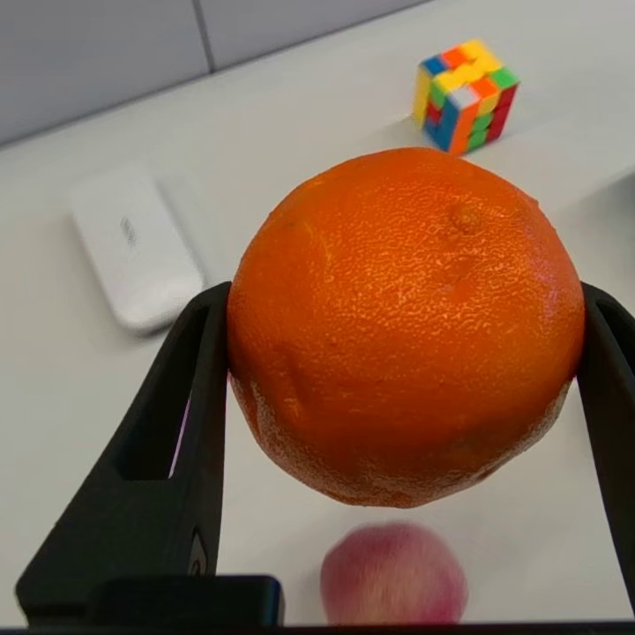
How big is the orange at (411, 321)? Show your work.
Real span ≈ 6.9 cm
Edge pixels: (239, 403), (564, 250)
Apparent span = √((564 - 239)² + (403 - 250)²) = 359 px
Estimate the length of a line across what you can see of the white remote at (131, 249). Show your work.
Real span ≈ 6.2 cm
Edge pixels: (93, 269), (177, 227)
Apparent span = √((177 - 93)² + (269 - 227)²) = 94 px
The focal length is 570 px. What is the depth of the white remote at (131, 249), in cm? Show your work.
Distance = focal length · real span / apparent span = 570 · 6.2 / 94 = 37.6 cm
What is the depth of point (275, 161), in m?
0.458
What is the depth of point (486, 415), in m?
0.092
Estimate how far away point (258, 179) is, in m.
0.450
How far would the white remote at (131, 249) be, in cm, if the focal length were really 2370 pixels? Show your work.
Distance = focal length · real span / apparent span = 2370 · 6.2 / 94 = 156.3 cm
